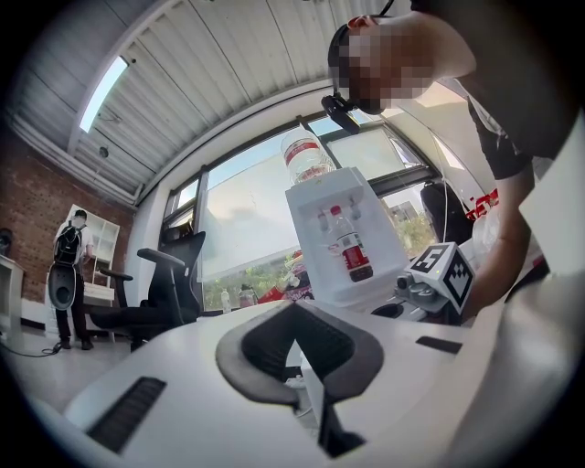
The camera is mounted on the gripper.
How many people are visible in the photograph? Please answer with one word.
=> Two
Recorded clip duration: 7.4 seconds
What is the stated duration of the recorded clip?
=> The stated duration of the recorded clip is 7.4 seconds.
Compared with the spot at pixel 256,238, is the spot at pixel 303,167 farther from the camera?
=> no
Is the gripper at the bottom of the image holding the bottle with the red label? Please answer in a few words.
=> No, it is not.
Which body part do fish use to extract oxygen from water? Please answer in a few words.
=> Their gills
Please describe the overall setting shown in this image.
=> The wide-angle view shows an indoor workspace with large windows, a brick wall and a pale ribbed ceiling. A white water dispenser stands near the centre, with a black office chair to its left and a cube bearing black-and-white markers to its right.
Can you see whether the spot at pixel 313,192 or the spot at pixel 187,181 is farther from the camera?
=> the spot at pixel 187,181
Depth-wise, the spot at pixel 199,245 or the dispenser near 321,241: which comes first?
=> the dispenser near 321,241
